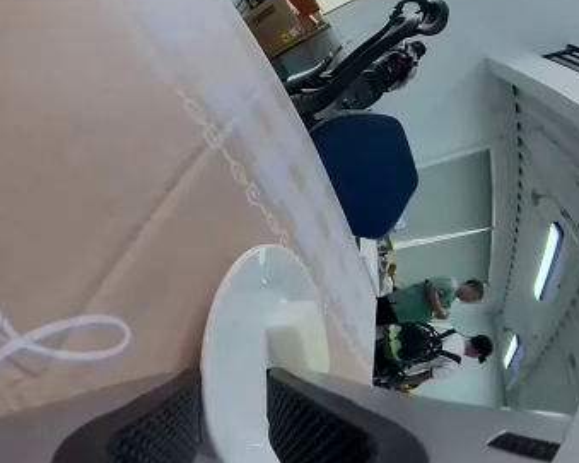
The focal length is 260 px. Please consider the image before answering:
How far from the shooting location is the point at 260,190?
19.3 centimetres

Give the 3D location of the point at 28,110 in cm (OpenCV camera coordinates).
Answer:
(-8.9, -4.6, 5.8)

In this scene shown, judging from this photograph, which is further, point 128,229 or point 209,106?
point 209,106

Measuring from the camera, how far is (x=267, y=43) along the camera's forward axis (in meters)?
2.286

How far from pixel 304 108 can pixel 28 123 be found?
96.2cm

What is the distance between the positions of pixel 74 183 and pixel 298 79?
3.608 ft

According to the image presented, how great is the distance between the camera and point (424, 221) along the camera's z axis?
14.252ft

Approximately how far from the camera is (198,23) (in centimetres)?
17.2

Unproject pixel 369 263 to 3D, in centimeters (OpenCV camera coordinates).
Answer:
(50.5, 19.9, 161.5)

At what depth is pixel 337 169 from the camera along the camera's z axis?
866 millimetres

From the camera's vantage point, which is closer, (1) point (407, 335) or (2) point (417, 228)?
(1) point (407, 335)

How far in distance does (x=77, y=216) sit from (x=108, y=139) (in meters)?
0.038

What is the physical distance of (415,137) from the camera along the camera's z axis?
11.145 feet

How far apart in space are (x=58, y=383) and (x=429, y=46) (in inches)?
150.06

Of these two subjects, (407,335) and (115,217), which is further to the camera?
(407,335)

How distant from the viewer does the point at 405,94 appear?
3.042 m

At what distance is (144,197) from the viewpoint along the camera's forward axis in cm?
9.9
